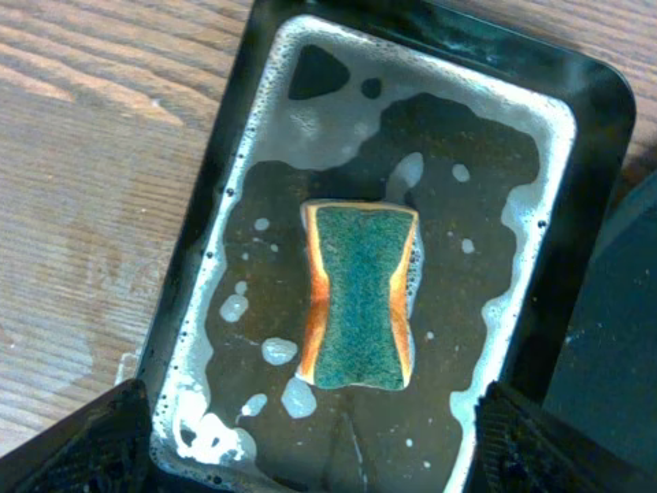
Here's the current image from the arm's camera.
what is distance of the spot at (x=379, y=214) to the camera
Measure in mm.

214 millimeters

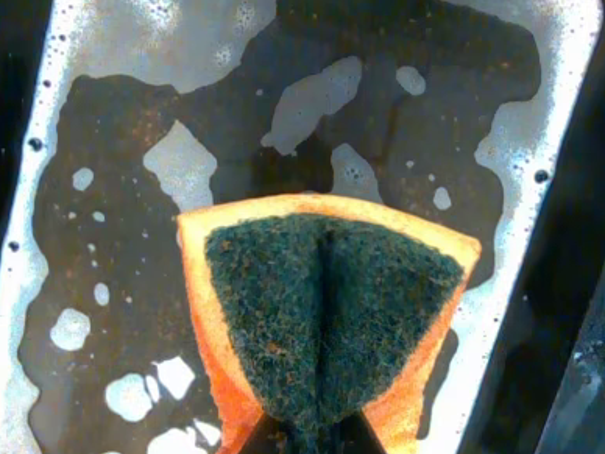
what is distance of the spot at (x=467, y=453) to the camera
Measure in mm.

179 millimeters

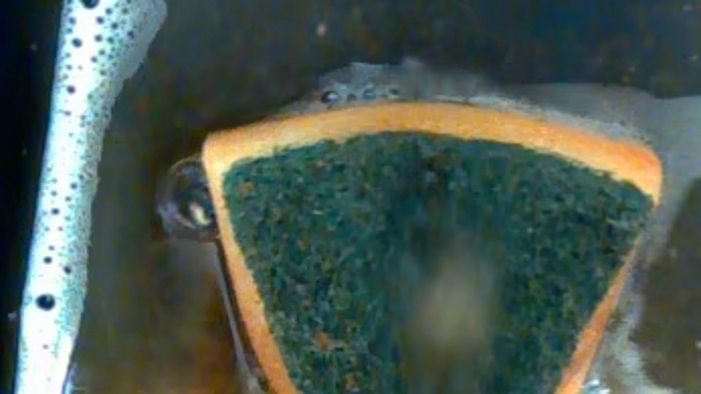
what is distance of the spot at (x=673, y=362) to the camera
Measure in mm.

94 millimeters

